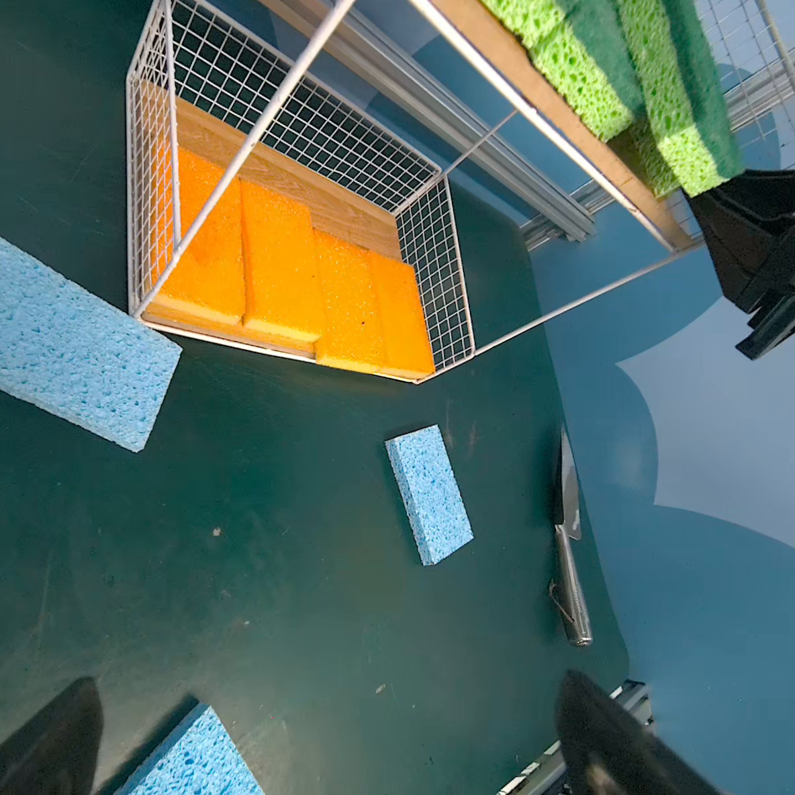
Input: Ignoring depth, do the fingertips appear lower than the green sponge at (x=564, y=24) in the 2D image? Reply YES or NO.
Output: YES
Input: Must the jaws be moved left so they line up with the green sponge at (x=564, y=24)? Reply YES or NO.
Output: NO
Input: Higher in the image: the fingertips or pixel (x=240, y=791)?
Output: the fingertips
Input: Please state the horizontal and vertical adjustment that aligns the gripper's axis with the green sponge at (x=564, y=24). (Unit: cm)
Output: right 8.2 cm / up 13.3 cm
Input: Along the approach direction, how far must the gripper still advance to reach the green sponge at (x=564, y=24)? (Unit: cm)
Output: about 14.0 cm
